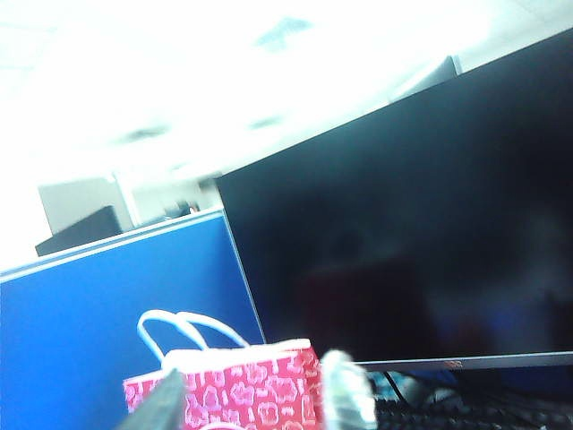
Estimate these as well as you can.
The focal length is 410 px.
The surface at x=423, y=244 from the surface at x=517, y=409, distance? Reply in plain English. I'd say 26 cm.
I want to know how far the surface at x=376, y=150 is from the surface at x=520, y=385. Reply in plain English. ~42 cm
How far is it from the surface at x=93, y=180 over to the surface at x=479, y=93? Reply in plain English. Around 301 cm, point to point.
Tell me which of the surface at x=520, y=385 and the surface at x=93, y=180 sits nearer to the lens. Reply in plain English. Should be the surface at x=520, y=385.
